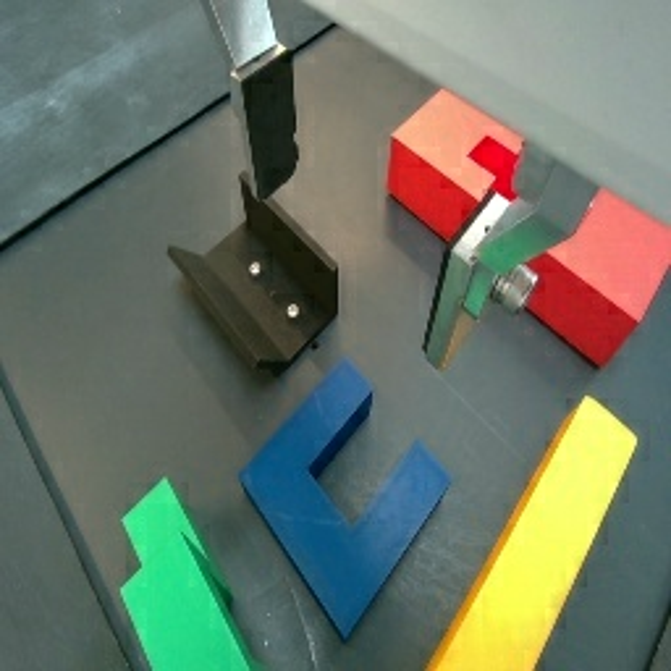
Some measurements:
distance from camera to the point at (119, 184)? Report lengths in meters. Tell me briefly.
Approximately 0.43 m.
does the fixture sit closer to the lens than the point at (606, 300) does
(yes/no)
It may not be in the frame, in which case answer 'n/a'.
No
